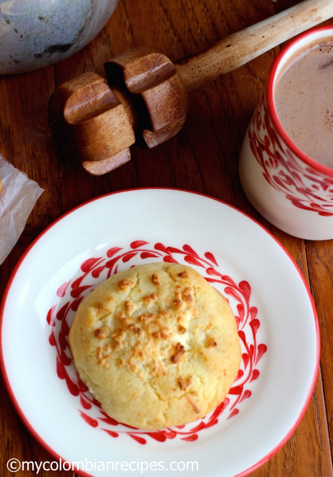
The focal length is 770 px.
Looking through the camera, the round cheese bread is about 41 centimetres away.
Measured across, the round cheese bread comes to 9 centimetres.
